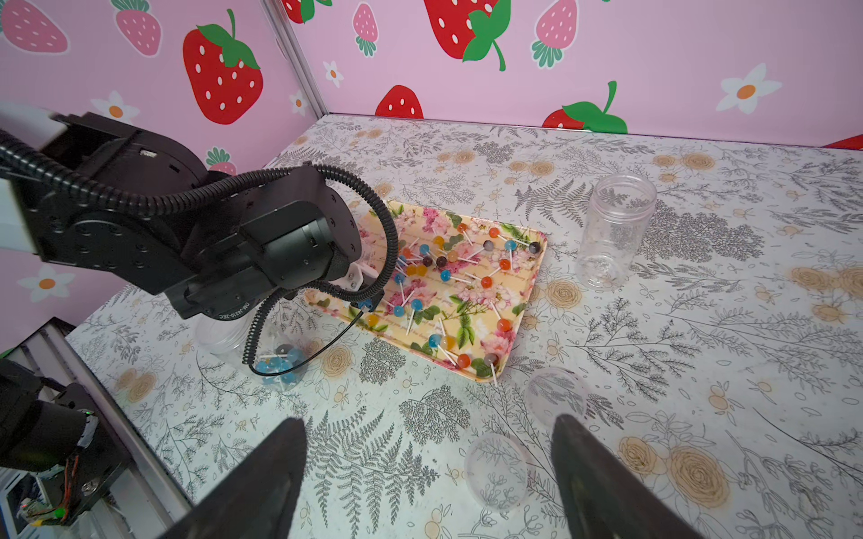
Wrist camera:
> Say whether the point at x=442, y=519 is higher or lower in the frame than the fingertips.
lower
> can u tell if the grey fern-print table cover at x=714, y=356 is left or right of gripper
right
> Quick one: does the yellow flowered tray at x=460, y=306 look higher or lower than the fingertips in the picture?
higher
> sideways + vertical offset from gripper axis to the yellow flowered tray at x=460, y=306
right: 4.0 cm, down: 12.6 cm
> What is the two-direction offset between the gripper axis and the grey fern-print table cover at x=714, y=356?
right: 27.7 cm, down: 11.7 cm
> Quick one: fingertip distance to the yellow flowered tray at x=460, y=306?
~29.0 cm
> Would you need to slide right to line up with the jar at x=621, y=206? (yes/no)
yes
